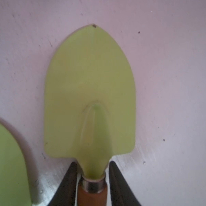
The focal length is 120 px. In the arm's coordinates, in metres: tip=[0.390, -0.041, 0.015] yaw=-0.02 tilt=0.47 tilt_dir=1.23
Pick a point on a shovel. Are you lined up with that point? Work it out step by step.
Shovel: pixel (90, 92)
Going straight down, the gripper lands at: (93, 168)
Gap right in the picture ≈ -0.003 m
Gap up in the picture ≈ 0.058 m
Picture right, in the arm's axes = (cos(yaw), sin(yaw)) = (cos(-0.02), sin(-0.02)) = (1.000, -0.020)
Picture up, in the arm's axes = (-sin(yaw), cos(yaw)) = (0.020, 1.000)
Move = gap right · picture right + gap up · picture up = -0.003 · (1.000, -0.020) + 0.058 · (0.020, 1.000) = (-0.002, 0.058) m
Target = tip + move = (0.390, -0.041) + (-0.002, 0.058) = (0.388, 0.017) m
Distance to move = √((-0.002)² + 0.058²) = 0.058 m
Lined up (within 0.02 m)? 0.058 ≥ 0.02, so no
